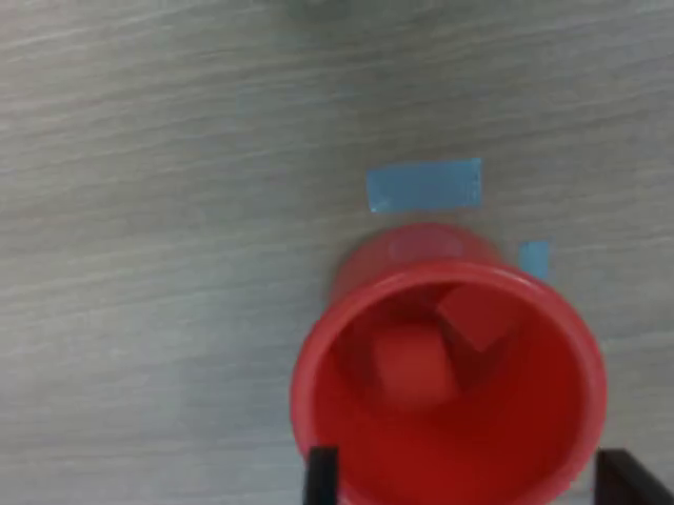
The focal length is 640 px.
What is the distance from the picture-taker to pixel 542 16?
8.96 inches

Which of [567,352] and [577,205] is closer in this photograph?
[567,352]

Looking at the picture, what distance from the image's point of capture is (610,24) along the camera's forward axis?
0.748 feet

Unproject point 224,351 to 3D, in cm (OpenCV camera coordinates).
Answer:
(-4.7, 4.1, 27.3)

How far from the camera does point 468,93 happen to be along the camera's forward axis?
0.236 m

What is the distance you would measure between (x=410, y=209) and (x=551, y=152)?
0.056 metres

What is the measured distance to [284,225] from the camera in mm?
254

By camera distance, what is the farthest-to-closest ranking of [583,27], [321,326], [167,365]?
1. [167,365]
2. [583,27]
3. [321,326]

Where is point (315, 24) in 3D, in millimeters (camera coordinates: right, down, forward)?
(-7, -82, 230)

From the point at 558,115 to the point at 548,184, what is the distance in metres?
0.026

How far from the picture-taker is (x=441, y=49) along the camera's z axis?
0.761 feet

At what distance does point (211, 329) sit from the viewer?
0.270 metres

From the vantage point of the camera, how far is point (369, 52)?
23.3 centimetres

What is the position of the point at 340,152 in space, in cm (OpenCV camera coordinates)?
(0.2, -3.9, 24.4)

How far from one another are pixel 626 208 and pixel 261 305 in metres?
0.148

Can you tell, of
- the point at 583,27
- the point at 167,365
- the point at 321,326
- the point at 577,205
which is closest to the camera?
the point at 321,326

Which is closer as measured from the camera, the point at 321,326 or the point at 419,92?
the point at 321,326

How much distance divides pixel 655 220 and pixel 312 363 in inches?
5.86

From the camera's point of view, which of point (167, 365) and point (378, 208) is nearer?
point (378, 208)

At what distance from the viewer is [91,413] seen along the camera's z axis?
0.934 feet

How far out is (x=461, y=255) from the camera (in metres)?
0.199

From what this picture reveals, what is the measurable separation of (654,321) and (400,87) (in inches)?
5.54

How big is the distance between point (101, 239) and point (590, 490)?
23.9 cm
